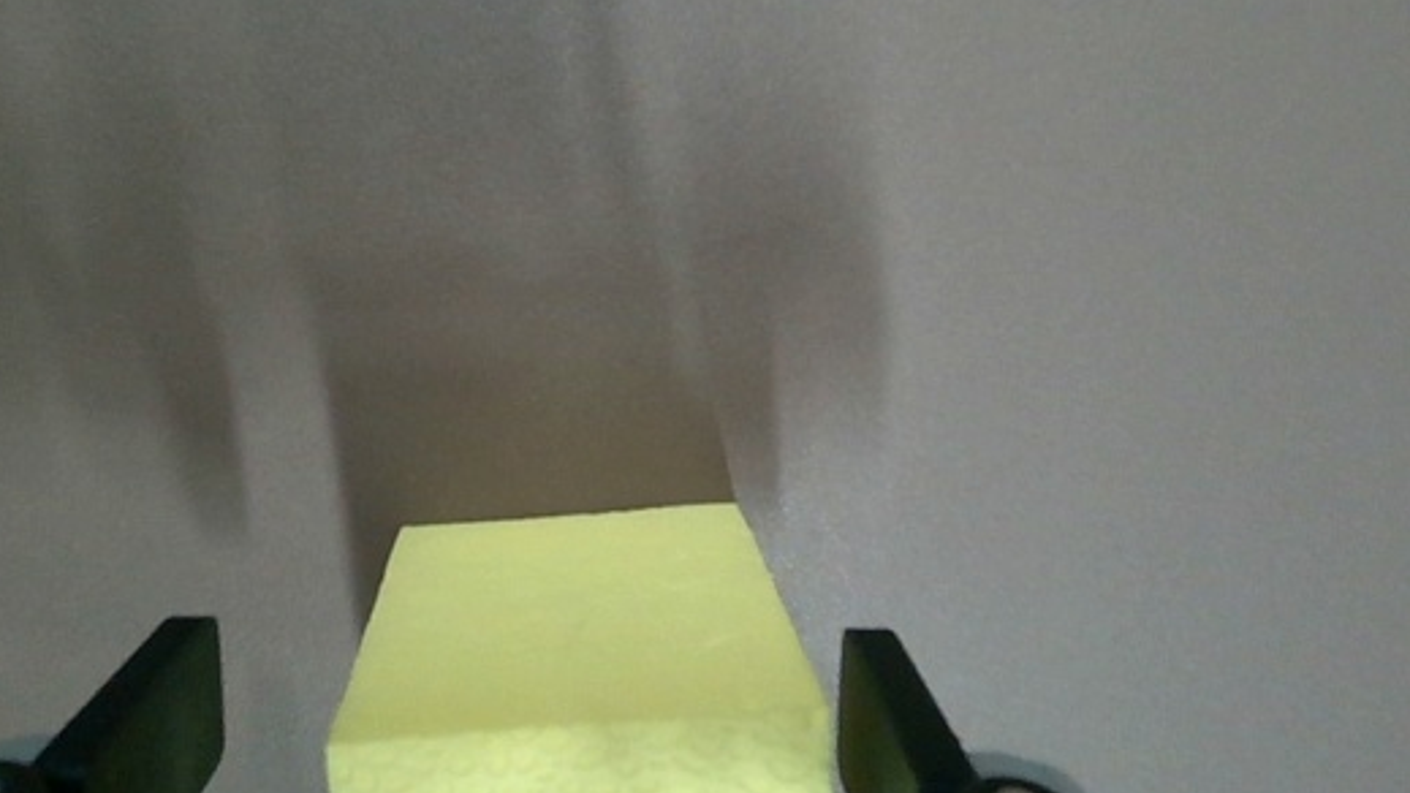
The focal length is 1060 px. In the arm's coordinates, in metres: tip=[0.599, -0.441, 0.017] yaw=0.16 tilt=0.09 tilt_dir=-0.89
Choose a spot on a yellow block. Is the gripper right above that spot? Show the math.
Yellow block: at (580, 731)
Spot straight below the gripper: (532, 681)
Offset right in the picture ≈ 0.007 m
Offset up in the picture ≈ 0.017 m (measured in the arm's xy plane; from this camera angle, the point appears below the landing spot)
Picture right, in the arm's axes = (cos(yaw), sin(yaw)) = (cos(0.16), sin(0.16)) = (0.987, 0.159)
Picture up, in the arm's axes = (-sin(yaw), cos(yaw)) = (-0.159, 0.987)
Move = offset right * picture right + offset up * picture up = 0.007 * (0.987, 0.159) + 0.017 * (-0.159, 0.987) = (0.004, 0.018) m
New position = tip + move = (0.599, -0.441) + (0.004, 0.018) = (0.603, -0.423) m
Length of the move = sqrt(0.004^2 + 0.018^2) = 0.018 m
Lined up (within 0.02 m)? 0.018 < 0.02, so yes
